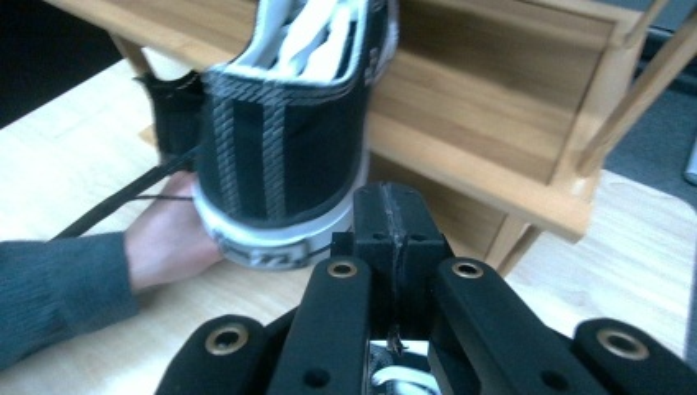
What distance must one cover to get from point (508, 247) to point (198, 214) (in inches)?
11.64

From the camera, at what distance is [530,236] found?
0.242m

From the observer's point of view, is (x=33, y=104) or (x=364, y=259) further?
(x=33, y=104)

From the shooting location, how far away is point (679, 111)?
4.233ft

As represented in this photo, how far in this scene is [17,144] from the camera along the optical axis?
0.475m

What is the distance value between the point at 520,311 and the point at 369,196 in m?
0.060

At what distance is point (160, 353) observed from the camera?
0.316 meters

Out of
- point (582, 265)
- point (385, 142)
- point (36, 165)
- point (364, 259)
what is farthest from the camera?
point (36, 165)

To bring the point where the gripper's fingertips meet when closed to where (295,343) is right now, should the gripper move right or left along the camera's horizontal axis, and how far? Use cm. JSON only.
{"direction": "left", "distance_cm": 1.7}

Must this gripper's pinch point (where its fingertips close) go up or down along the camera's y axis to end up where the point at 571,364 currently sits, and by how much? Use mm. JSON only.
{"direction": "down", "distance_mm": 17}

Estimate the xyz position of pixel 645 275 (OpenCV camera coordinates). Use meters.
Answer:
(0.293, 0.078, 0.350)

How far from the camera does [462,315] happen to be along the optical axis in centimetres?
6.2

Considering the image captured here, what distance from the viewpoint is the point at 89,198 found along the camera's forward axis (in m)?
0.419

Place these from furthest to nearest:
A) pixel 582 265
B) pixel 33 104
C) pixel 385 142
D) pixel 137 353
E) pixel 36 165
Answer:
pixel 33 104, pixel 36 165, pixel 582 265, pixel 137 353, pixel 385 142

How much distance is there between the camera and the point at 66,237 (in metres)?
0.273

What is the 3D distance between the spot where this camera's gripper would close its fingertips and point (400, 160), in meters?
0.098

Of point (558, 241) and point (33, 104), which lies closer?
point (558, 241)

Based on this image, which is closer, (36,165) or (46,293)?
(46,293)

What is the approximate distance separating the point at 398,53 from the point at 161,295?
0.308 metres

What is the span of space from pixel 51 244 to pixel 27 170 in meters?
0.276

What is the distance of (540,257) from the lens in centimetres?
36.3

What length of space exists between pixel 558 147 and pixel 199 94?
0.320m

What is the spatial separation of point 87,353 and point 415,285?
14.25 inches

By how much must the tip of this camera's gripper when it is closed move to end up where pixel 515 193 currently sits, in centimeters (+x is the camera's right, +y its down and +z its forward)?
(7.5, -0.8, 6.6)

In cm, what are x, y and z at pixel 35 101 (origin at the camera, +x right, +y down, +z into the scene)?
(-51.4, -15.7, 58.3)

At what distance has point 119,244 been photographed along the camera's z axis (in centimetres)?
27.0

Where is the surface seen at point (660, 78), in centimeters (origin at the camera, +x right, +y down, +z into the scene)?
(12.0, -4.6, 13.6)
